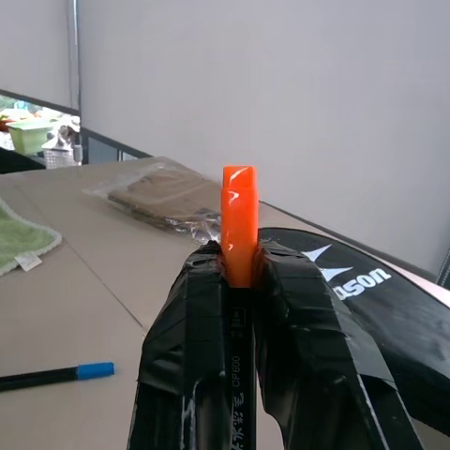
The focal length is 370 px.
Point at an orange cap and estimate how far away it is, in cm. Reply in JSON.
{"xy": [238, 220], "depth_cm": 9.3}
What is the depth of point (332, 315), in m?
0.063
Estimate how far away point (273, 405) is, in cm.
6.8
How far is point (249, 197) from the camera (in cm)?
9.5
